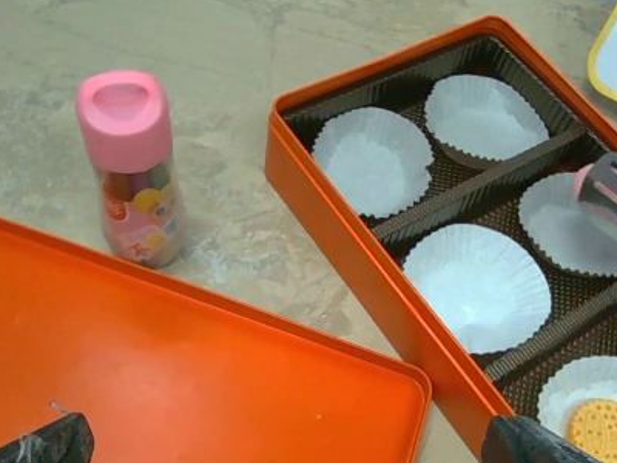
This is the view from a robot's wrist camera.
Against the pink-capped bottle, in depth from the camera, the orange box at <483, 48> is farther.
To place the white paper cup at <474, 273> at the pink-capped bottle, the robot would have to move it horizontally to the left in the image.
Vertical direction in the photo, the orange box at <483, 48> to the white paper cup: down.
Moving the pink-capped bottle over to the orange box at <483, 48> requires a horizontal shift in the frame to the right.
